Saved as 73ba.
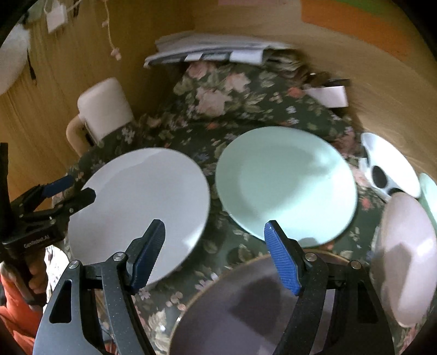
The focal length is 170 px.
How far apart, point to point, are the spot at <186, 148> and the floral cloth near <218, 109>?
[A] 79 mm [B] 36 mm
A

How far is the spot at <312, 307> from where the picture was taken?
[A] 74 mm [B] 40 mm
B

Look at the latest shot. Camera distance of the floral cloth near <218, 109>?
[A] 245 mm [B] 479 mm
A

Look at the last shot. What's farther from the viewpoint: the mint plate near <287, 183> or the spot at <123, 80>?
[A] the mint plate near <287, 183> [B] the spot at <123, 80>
B

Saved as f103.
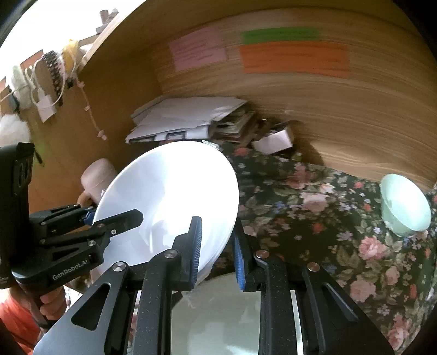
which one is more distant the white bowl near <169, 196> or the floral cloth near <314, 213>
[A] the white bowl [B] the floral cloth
B

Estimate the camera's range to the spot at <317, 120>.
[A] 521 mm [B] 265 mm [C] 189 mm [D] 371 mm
B

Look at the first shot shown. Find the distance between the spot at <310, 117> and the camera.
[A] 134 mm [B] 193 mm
B

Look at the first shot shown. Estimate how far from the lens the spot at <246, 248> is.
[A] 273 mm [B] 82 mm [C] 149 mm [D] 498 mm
C

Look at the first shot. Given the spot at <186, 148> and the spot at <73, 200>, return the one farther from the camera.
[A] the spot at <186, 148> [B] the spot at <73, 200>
A

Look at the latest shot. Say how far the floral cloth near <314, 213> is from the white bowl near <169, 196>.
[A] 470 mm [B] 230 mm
B

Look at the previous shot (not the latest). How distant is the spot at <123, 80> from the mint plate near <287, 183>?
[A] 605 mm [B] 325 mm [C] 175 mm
B

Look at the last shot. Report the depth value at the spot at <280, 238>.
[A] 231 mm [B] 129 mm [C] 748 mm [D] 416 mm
A

